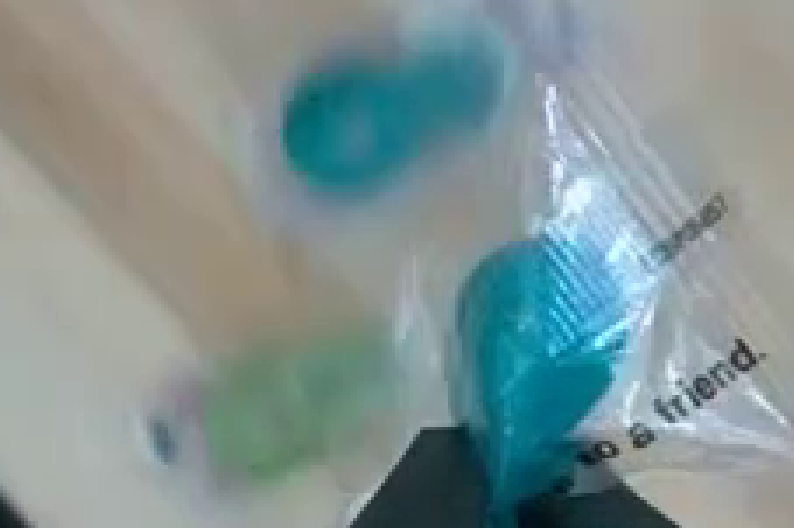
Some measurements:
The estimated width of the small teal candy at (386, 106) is 0.9 in.
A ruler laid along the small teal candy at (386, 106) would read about 1.7 in.
